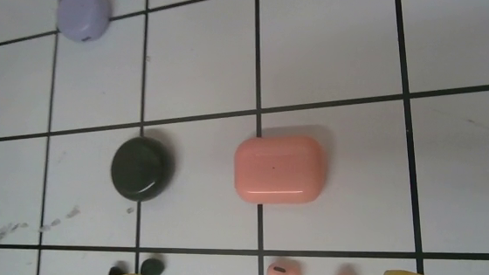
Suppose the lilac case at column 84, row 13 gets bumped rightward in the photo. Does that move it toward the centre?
yes

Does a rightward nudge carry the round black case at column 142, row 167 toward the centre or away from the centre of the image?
toward the centre

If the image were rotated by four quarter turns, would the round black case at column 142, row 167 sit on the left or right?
left

